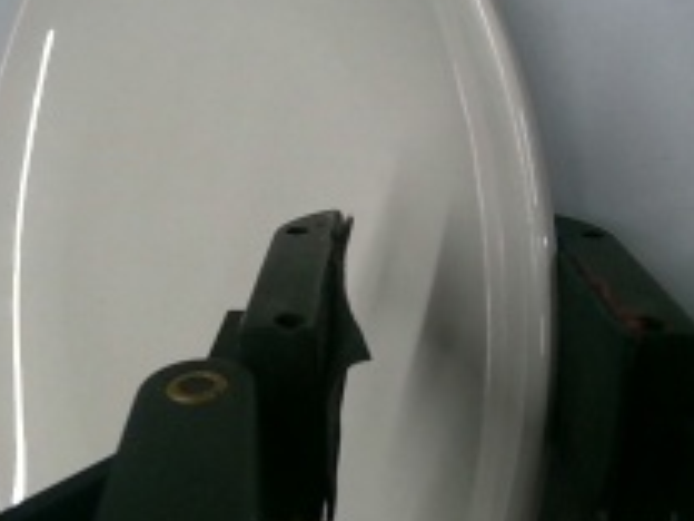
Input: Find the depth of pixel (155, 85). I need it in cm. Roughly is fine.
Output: 18 cm.
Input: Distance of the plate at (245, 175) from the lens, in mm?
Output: 146 mm.
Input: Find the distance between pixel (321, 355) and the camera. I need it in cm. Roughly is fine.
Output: 7 cm.
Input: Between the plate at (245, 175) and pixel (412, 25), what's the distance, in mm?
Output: 57 mm.
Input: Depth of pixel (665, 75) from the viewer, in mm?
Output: 93 mm.
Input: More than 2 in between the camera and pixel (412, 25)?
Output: Yep.
